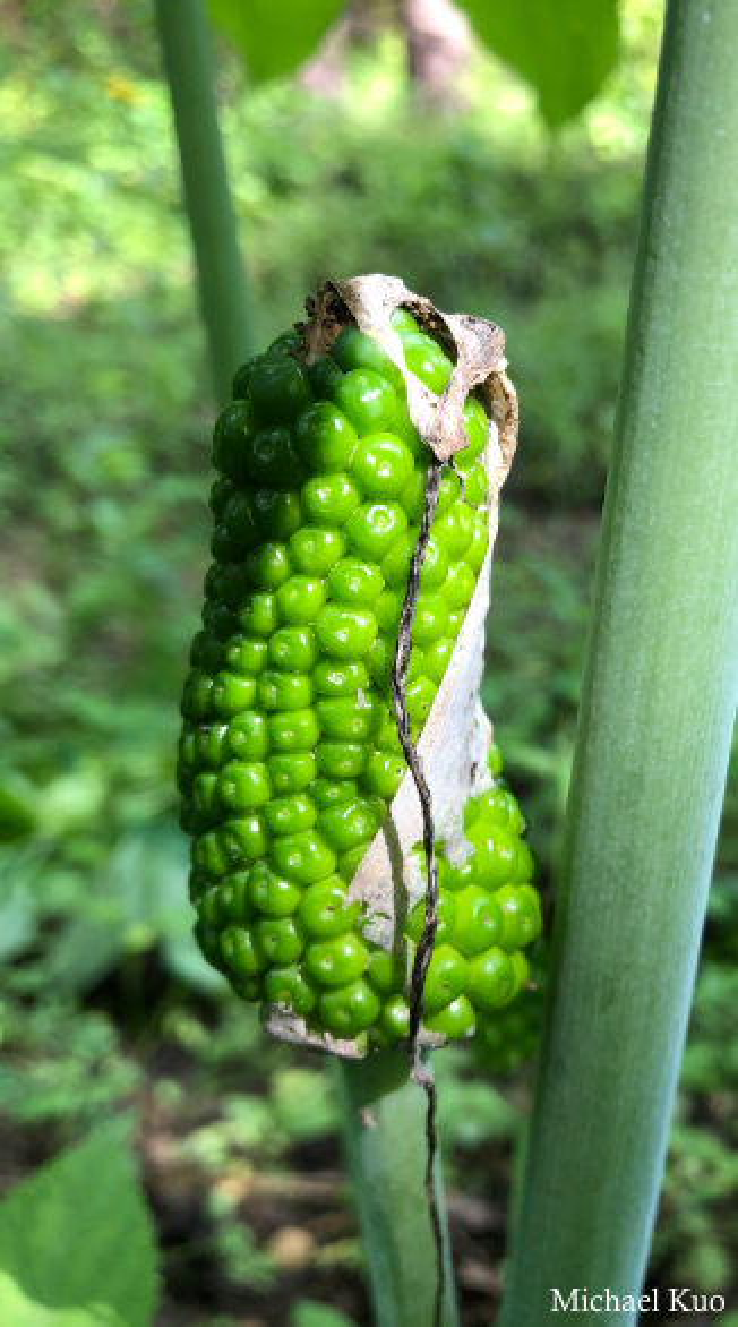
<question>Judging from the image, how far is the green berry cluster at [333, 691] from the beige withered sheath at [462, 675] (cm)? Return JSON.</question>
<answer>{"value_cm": 1.0}</answer>
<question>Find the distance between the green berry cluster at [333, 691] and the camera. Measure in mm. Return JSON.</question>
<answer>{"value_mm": 128}</answer>
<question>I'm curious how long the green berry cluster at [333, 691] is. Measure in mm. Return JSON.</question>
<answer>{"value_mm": 55}</answer>
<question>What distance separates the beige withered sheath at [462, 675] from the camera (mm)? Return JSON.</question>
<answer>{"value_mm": 129}</answer>
